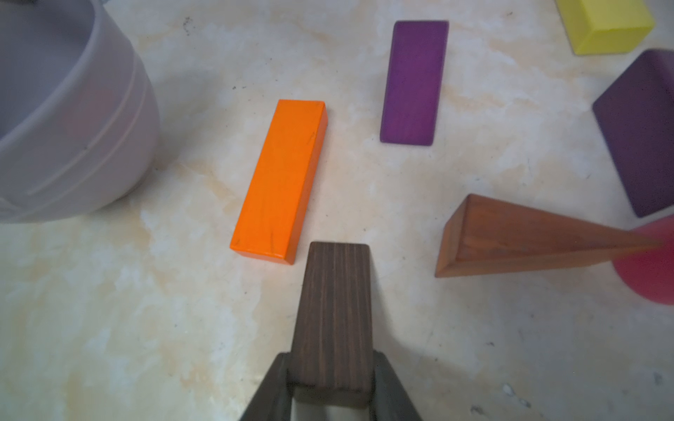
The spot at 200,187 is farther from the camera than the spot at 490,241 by 6.1 centimetres.
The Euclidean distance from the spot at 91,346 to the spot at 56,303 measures 3.7 centimetres.
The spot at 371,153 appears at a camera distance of 13.6 centimetres.
